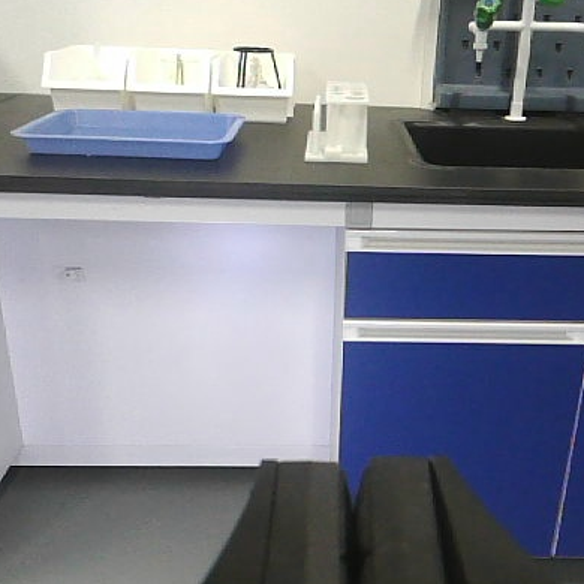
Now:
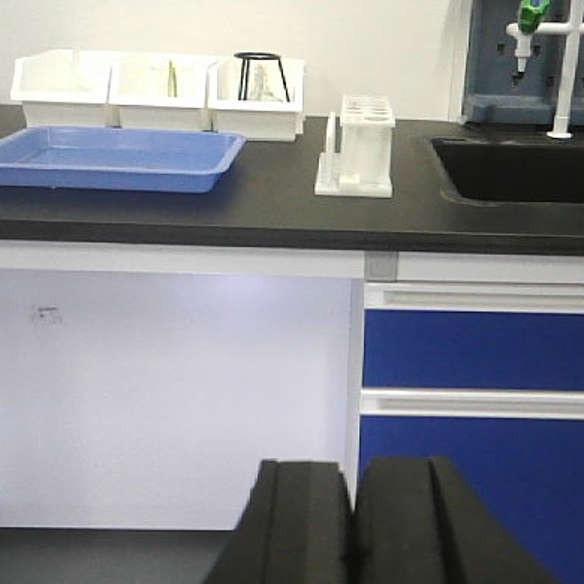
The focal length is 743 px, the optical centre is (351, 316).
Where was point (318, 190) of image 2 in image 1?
[307, 158]
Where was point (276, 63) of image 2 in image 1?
[269, 56]
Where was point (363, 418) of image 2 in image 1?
[346, 344]
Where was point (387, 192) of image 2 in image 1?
[364, 159]
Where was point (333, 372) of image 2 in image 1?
[321, 324]
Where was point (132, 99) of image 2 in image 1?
[146, 86]
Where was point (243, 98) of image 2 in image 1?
[241, 85]
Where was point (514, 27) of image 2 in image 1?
[473, 25]
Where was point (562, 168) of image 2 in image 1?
[516, 145]
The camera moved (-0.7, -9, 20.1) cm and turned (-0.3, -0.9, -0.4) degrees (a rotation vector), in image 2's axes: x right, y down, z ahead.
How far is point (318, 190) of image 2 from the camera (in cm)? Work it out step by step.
Match in image 1: (307, 158)
Lens distortion: small
With the camera's turn undone = (307, 158) rotated by (0.3, 0.9, 0.4) degrees = (320, 154)
Shift in y = 154 - 190 = -36 px
Pixels from centre = 154 - 316 = -162 px
Depth = (focal length * move down - pixels from centre * move ahead) / shift = (743 * (-9) - (-162) * 20.1) / (-36) = (-6687 - (-3256.2)) / (-36) = -3430.8 / (-36) = 95.3 cm
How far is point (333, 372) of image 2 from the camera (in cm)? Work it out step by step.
Match in image 1: (321, 324)
Lens distortion: small
With the camera's turn undone = (321, 324) rotated by (0.3, 0.9, 0.4) degrees = (333, 320)
Shift in y = 320 - 372 = -52 px
Pixels from centre = 320 - 316 = 4 px
Depth = (focal length * move down - pixels from centre * move ahead) / shift = (743 * (-9) - 4 * 20.1) / (-52) = (-6687 - 80.4) / (-52) = -6767.4 / (-52) = 130.1 cm
